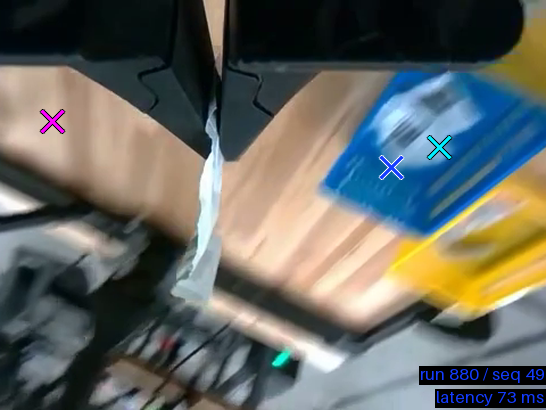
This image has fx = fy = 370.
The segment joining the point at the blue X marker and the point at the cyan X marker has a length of 1.9 in.
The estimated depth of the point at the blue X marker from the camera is 14.6 in.
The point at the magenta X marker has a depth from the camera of 18.8 in.
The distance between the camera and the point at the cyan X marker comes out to 13.4 in.
